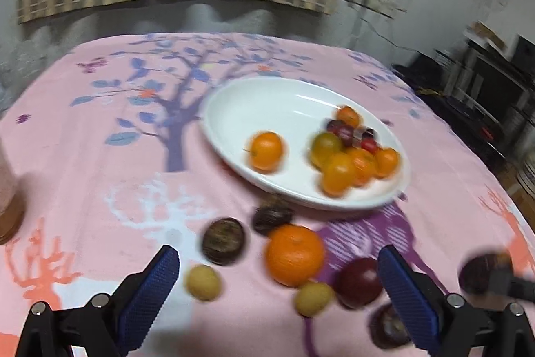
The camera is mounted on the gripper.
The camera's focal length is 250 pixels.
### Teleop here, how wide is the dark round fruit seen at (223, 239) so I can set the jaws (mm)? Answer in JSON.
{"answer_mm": 31}

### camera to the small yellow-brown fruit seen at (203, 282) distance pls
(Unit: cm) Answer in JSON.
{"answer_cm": 15.1}

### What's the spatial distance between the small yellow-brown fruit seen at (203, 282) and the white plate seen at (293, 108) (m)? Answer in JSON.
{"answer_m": 0.279}

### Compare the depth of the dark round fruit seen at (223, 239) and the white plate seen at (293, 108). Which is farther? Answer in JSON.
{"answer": "white plate"}

